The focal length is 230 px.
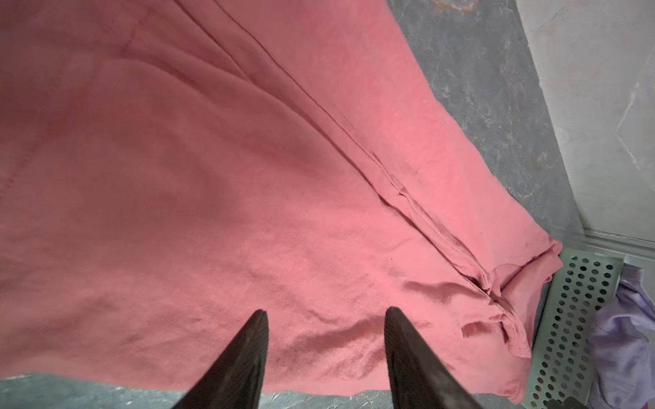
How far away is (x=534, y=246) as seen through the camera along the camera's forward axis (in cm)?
36.8

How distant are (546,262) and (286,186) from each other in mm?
489

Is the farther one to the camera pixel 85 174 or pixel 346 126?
pixel 346 126

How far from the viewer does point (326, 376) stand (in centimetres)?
17.6

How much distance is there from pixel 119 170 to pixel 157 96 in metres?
0.035

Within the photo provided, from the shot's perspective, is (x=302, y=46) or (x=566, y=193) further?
(x=566, y=193)

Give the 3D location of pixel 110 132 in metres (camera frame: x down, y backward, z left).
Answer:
(-0.025, -0.096, 0.091)

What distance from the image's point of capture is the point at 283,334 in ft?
0.497

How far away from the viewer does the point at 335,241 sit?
0.162 meters

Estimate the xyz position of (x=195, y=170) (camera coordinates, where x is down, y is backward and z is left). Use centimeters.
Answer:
(-1.1, -11.4, 6.6)

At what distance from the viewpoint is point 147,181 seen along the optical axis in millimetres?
104

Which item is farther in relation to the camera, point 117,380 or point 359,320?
point 359,320

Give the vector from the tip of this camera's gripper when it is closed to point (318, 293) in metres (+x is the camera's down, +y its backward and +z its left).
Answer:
(0.014, -0.067, 0.006)

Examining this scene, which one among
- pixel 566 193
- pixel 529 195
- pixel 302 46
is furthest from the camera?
pixel 566 193

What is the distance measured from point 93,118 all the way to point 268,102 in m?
0.073

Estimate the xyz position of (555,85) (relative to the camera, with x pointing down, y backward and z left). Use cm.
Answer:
(-15.2, -34.2, -34.0)

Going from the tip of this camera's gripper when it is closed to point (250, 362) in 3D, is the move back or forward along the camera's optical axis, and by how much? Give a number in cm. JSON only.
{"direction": "back", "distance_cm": 1.9}

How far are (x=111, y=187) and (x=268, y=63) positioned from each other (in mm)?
92

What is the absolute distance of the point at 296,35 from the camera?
0.130m

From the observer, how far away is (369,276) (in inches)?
7.22

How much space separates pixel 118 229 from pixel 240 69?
0.296 ft

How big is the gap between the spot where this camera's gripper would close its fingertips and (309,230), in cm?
6.5

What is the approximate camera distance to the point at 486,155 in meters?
0.262

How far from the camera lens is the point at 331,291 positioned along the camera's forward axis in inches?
6.54

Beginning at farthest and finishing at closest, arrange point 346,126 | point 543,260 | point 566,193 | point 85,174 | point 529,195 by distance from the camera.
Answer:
point 566,193 > point 543,260 > point 529,195 > point 346,126 > point 85,174

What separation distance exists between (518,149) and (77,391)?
1.443 feet

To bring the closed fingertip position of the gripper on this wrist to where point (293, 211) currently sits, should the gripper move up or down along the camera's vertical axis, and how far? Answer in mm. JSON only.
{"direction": "up", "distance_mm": 41}
